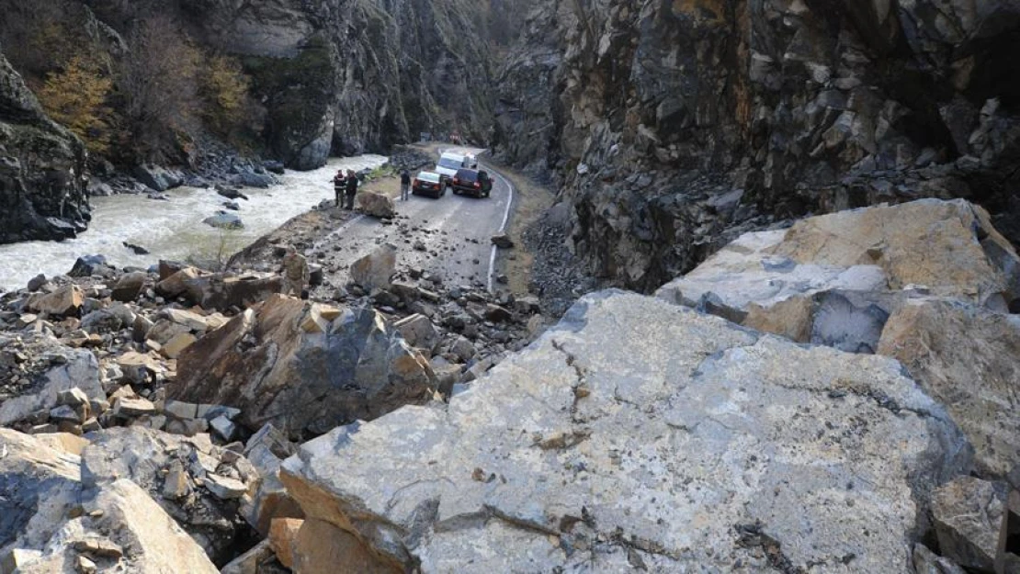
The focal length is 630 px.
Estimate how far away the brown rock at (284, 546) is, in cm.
435.5
